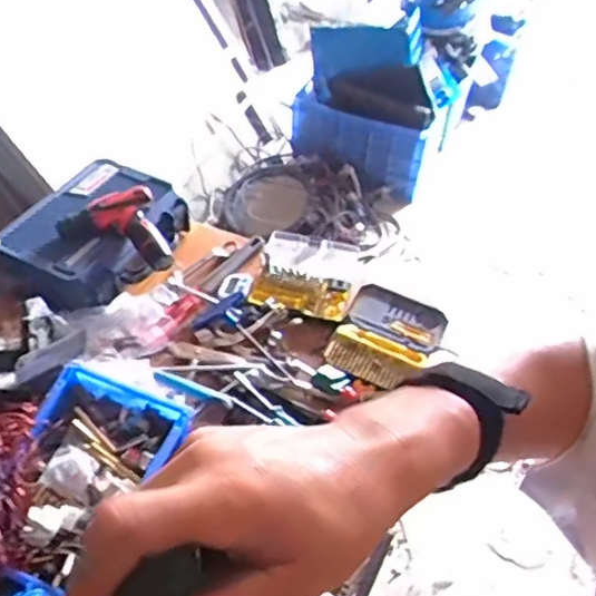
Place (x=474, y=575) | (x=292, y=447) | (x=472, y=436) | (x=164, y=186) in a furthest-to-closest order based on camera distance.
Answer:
(x=474, y=575) > (x=164, y=186) > (x=472, y=436) > (x=292, y=447)

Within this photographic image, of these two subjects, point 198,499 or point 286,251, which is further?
point 286,251

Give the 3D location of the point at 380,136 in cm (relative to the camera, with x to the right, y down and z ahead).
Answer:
(36.0, -70.5, 280.1)

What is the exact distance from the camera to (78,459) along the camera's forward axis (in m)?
0.95

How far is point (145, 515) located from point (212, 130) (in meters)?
2.77

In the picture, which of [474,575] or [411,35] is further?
[411,35]

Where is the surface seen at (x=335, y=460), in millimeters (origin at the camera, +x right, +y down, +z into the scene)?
(15, 65, 257)

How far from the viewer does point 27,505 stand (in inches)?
35.34

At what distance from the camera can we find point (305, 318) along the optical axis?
1.27 metres

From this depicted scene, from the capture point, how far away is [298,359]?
1.20 metres

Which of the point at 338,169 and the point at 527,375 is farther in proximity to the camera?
the point at 338,169

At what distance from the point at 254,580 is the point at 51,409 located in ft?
2.73

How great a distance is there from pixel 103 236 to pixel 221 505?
42.32 inches

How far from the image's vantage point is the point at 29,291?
116.8 centimetres

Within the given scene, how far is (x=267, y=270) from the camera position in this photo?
1359mm

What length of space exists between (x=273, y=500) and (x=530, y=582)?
1710 millimetres

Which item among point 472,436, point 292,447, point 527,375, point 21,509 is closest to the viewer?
point 292,447

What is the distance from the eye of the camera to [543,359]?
14.54 inches

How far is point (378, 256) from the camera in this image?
272.7 centimetres

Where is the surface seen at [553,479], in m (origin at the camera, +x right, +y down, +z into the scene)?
(0.171, 0.122, 0.430)

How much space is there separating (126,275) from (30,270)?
17.1 cm

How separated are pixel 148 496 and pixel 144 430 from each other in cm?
82.7

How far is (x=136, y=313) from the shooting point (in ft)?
3.96
